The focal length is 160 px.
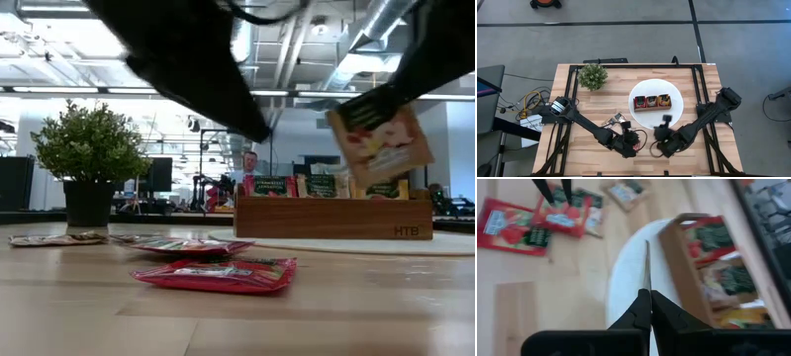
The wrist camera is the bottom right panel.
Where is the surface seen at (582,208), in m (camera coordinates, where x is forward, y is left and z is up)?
(0.244, 0.080, 0.091)

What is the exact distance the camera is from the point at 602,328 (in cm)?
20.1

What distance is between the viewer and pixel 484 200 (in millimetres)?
190

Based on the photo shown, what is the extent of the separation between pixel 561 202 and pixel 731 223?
0.412m

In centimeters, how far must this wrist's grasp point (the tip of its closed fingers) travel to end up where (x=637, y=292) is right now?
12.9

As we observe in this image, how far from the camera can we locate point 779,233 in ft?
6.895

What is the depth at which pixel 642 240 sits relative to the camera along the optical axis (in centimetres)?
27.3

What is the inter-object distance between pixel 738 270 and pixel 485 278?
1.030 feet

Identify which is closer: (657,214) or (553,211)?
(553,211)

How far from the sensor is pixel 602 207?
0.261 meters

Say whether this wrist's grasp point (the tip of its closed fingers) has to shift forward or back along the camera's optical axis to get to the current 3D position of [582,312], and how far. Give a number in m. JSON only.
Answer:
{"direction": "forward", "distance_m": 0.088}

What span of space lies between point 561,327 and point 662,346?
14.7 centimetres

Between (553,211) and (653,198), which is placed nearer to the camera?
(553,211)

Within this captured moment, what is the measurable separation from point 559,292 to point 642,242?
149mm

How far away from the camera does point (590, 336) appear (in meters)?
0.035

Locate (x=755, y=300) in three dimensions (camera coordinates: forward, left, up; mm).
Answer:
(215, -163, -44)

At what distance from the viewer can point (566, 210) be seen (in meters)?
0.231

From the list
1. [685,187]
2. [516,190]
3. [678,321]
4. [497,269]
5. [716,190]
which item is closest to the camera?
[678,321]

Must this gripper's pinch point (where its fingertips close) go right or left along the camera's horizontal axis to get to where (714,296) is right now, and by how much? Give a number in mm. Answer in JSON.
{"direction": "right", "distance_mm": 101}

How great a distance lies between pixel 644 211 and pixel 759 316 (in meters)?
0.244

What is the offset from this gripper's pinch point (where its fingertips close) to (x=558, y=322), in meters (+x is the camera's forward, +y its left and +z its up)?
(0.073, 0.099, -0.043)

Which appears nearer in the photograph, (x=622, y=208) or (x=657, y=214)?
(x=622, y=208)

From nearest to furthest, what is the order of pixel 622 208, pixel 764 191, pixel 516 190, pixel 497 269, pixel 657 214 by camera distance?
pixel 497 269 → pixel 516 190 → pixel 622 208 → pixel 657 214 → pixel 764 191

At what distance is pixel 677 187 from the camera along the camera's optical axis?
1.218 feet

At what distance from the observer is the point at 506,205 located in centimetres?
19.8

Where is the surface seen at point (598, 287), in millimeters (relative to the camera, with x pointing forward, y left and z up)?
(216, 49, -25)

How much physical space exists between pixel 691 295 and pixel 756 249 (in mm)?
319
